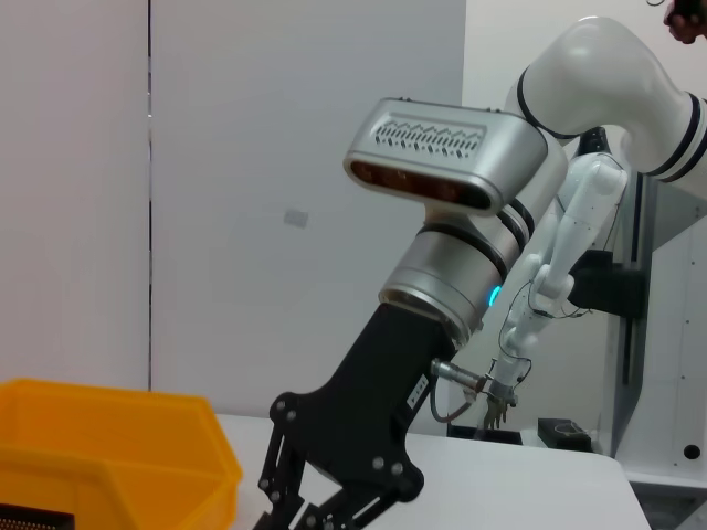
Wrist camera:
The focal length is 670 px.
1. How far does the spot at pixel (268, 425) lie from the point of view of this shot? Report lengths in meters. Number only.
0.862
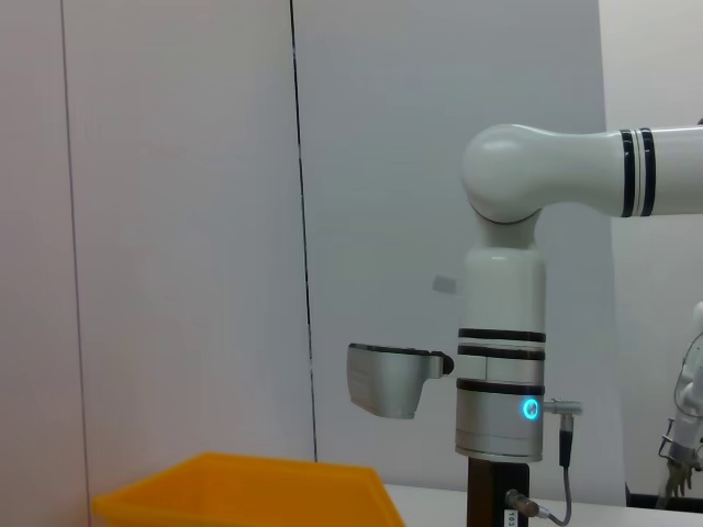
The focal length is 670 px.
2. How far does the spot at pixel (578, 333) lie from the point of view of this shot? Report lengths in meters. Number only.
0.819
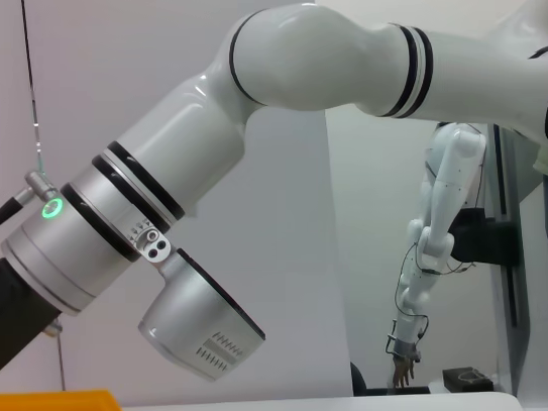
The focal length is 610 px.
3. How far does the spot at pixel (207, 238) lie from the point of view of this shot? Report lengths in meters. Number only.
0.842
